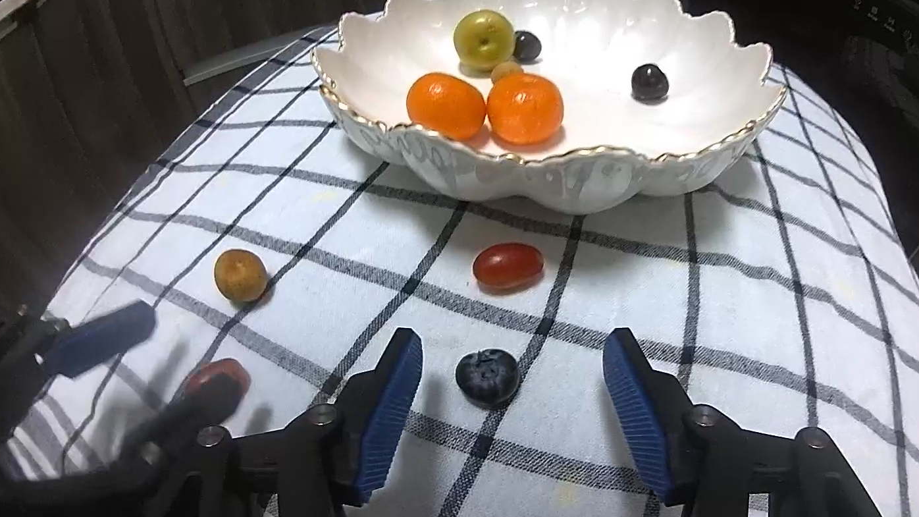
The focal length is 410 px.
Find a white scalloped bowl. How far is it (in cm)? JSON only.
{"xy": [573, 181], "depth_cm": 14.2}
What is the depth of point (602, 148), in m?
0.127
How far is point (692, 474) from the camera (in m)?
0.061
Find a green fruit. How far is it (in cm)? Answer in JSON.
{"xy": [482, 38], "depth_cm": 27.5}
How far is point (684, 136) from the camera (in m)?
0.236
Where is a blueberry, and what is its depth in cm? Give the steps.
Position in the image: (487, 377)
Opposite edges: (459, 388), (519, 371)
Size in pixels = √((519 − 459)² + (388 − 371)²) = 62 px
True size ≈ 2.1 cm
Depth = focal length × true size / size in pixels = 410 × 2.1 / 62 = 13.9 cm
